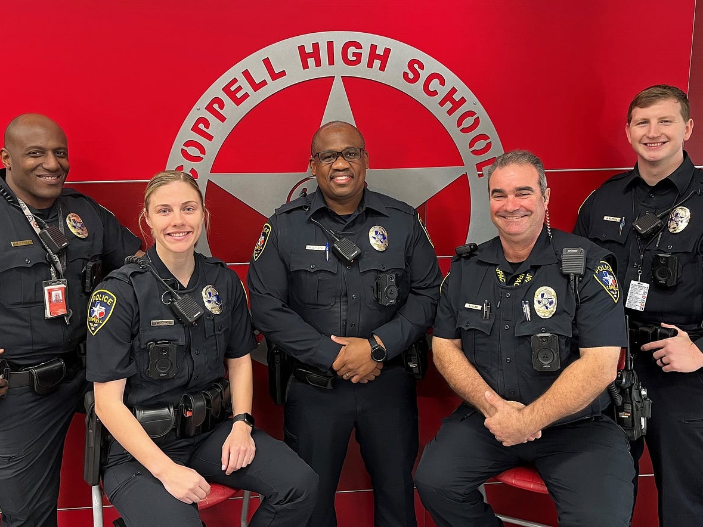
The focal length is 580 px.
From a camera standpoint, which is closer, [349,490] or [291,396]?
[291,396]

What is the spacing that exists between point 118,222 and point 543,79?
7.23 feet

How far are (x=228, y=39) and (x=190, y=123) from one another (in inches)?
17.2

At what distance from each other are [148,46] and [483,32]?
1615 mm

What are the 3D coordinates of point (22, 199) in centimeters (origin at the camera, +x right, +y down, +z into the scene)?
(-137, -27, 238)

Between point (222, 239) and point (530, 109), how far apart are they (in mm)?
1692

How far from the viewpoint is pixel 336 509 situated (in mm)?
3167

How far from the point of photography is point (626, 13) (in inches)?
114

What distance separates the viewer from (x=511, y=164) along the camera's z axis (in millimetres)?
2289

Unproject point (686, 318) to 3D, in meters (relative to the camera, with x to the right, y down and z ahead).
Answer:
(1.43, 0.23, 2.49)

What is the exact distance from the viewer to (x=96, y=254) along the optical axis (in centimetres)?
253

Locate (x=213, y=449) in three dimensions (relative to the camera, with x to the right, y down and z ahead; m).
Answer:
(-0.52, 0.70, 2.18)

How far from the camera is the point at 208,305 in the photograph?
2217 mm

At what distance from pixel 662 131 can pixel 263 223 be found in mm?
1873

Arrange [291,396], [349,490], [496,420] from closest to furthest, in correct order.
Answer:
[496,420] → [291,396] → [349,490]

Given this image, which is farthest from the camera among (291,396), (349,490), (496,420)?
(349,490)

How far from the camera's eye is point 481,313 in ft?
7.60

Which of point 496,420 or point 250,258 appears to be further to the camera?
point 250,258

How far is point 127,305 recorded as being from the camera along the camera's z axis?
2.07m

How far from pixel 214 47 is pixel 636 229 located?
2.10 meters

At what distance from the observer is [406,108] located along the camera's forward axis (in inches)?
113

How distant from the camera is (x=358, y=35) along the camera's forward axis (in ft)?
9.13

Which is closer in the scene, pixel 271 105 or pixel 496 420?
pixel 496 420
